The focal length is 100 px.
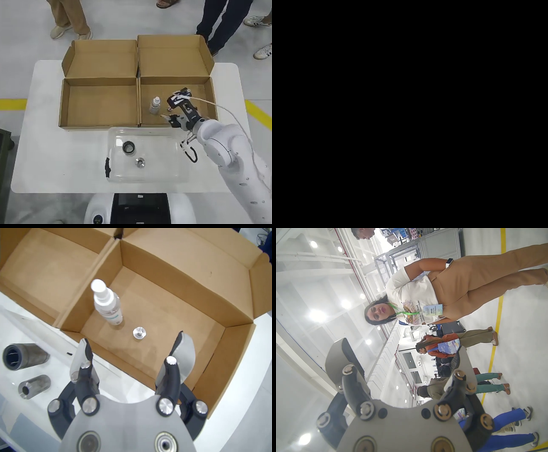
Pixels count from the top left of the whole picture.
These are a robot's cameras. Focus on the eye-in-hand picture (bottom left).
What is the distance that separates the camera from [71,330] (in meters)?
0.21

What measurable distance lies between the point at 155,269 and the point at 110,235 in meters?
0.11

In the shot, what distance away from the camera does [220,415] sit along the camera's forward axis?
0.23 metres

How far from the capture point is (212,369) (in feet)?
0.71

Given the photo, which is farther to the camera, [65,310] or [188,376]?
[188,376]

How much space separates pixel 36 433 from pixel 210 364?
1.566ft

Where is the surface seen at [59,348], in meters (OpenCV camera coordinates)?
(-0.126, 0.022, 0.175)

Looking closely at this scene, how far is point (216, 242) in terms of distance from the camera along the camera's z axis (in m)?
0.25

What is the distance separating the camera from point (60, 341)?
0.23m

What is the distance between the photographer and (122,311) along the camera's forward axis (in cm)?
24.5

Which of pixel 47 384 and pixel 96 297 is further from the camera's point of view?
pixel 47 384

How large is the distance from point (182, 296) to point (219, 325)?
0.403 feet

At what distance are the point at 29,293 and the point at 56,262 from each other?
0.11 meters

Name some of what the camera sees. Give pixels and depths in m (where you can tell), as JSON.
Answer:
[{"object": "dark metal sleeve", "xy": [23, 356], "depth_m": 0.174}, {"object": "small clear spray bottle", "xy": [107, 303]}, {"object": "smaller silver sleeve", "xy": [34, 387], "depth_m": 0.193}]

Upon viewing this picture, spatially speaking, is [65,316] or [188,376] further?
[188,376]

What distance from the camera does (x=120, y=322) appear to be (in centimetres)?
22.7

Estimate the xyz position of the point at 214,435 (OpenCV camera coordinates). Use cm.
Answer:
(21.5, 26.1, 22.8)

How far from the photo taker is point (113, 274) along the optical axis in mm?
235
